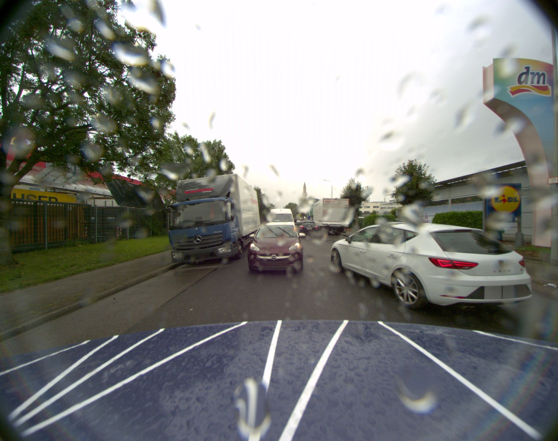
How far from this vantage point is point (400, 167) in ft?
54.8

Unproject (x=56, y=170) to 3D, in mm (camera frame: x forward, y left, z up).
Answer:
(9186, 10471, 2469)

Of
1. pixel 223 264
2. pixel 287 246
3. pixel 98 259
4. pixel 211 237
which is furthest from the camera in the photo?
pixel 98 259

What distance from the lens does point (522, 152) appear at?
359 inches

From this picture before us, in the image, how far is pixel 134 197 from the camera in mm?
17010

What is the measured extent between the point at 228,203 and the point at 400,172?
609 inches

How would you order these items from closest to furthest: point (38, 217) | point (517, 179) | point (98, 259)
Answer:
point (98, 259)
point (38, 217)
point (517, 179)

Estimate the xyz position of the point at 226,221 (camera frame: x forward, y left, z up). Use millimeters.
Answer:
(7988, 2183, 56)

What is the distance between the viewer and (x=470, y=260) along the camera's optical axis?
2682mm

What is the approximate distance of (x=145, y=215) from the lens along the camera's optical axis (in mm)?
16754

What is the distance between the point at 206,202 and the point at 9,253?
6.22 meters

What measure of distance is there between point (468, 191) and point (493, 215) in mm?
11466

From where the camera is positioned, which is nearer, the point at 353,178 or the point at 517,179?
the point at 517,179

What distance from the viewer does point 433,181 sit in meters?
15.6

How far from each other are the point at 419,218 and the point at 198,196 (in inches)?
1012

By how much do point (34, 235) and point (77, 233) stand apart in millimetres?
2219

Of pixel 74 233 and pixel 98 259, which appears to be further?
pixel 74 233

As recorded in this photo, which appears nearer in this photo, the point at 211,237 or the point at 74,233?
the point at 211,237

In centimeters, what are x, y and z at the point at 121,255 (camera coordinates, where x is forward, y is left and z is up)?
(943, 766, -159)

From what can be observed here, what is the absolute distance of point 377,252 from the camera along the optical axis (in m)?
3.98

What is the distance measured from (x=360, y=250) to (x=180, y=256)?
19.3ft

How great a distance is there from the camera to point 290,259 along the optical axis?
220 inches

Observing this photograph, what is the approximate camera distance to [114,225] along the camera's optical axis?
14.5 meters
